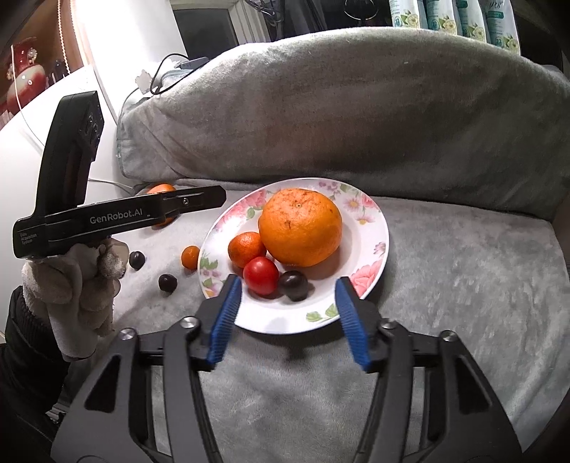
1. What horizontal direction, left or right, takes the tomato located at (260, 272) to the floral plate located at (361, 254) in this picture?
right
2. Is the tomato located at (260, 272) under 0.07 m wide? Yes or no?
yes
